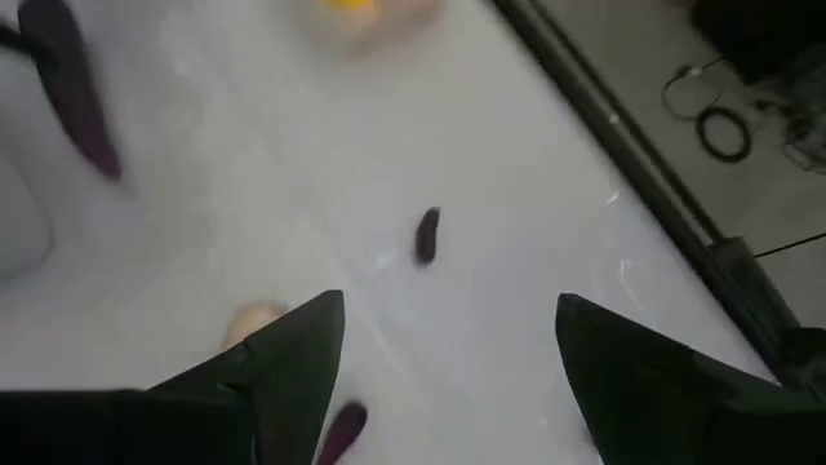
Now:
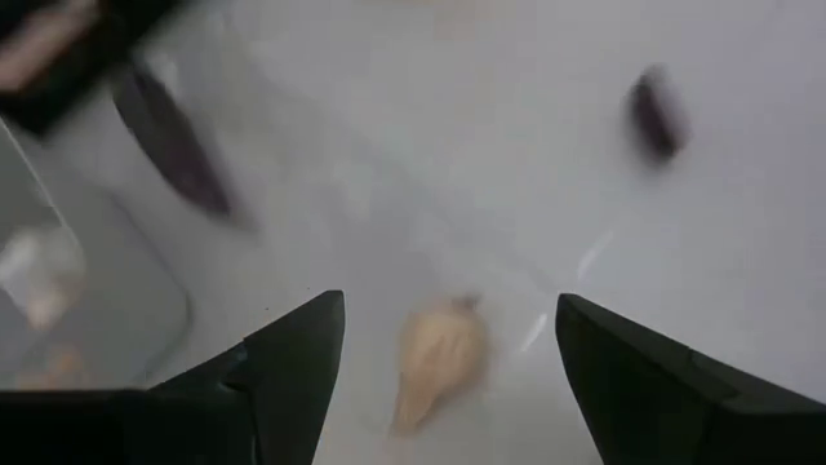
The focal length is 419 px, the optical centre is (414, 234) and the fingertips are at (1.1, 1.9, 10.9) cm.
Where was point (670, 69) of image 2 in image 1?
[445, 211]
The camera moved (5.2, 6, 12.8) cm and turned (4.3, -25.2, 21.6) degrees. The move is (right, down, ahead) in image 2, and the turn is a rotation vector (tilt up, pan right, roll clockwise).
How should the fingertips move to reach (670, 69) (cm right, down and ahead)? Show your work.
Match in image 1: (445, 211)
Lens distortion: small
Corrected for the turn = (445, 211) rotated by (-4.3, 25.2, -21.6) degrees = (638, 192)
Shift in y = 192 - 69 = 123 px
Pixels from centre = 192 - 234 = -42 px
Depth = (focal length * move down - pixels from centre * move ahead) / shift = (419 * 6 - (-42) * 12.8) / 123 = (2514 - (-537.6)) / 123 = 3051.6 / 123 = 24.8 cm
Right of the camera: about 15.3 cm
Down from the camera: about -9.9 cm
Offset = (right, down, depth) - fingertips = (15.3, -9.9, 24.8) - (1.1, 1.9, 10.9) = (14.2, -11.8, 13.9) cm
Would closing now pinch that exact spot? no
